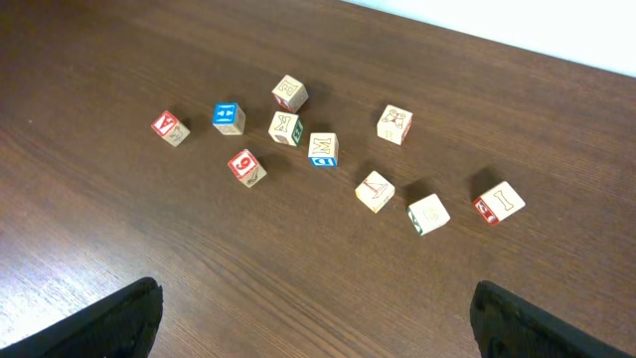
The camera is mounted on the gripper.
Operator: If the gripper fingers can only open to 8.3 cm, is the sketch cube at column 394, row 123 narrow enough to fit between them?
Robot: yep
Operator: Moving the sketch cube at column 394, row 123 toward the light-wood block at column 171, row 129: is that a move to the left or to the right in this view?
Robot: left
